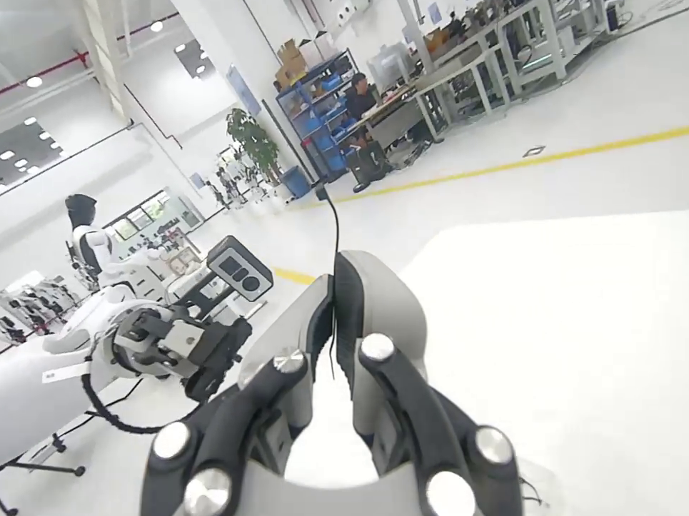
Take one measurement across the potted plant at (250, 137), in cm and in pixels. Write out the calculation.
Real size ~ 134.7 cm
Opposite edges: (229, 112), (279, 172)
Apparent size = sqrt((279 - 229)**2 + (172 - 112)**2) = 78 px
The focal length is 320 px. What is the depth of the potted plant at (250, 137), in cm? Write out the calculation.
Distance from the camera = focal length * real size / apparent size = 320 * 134.7 / 78 = 552.6 cm
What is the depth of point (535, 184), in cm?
200.0
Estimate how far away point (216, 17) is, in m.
4.610
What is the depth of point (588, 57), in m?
3.332
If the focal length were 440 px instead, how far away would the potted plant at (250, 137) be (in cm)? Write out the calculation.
Distance from the camera = focal length * real size / apparent size = 440 * 134.7 / 78 = 759.8 cm
